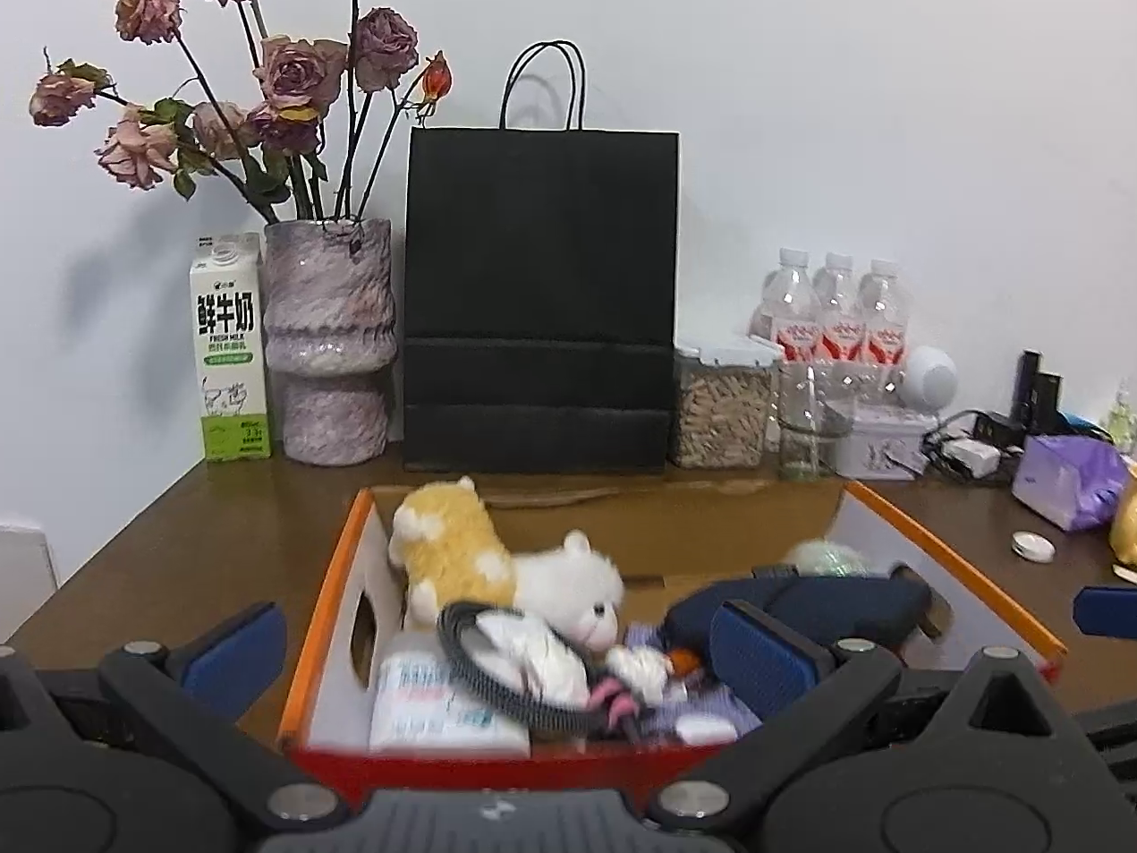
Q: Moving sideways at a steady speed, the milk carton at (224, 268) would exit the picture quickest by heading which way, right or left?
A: left
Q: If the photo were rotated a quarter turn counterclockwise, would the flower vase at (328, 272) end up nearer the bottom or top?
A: bottom
